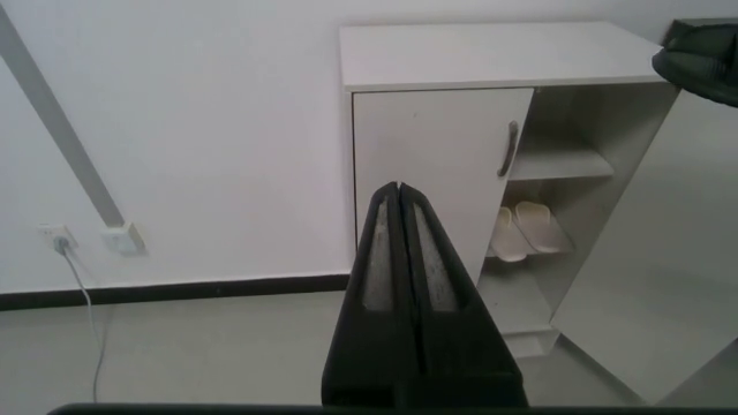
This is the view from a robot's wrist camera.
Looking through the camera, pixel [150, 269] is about 97.7 cm away.
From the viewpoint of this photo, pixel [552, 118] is 78.0 cm away.
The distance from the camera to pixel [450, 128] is 47.7 cm.
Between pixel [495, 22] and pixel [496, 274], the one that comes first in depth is pixel [495, 22].
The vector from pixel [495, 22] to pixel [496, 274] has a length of 59.3 cm.
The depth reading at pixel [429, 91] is 44.2 cm.
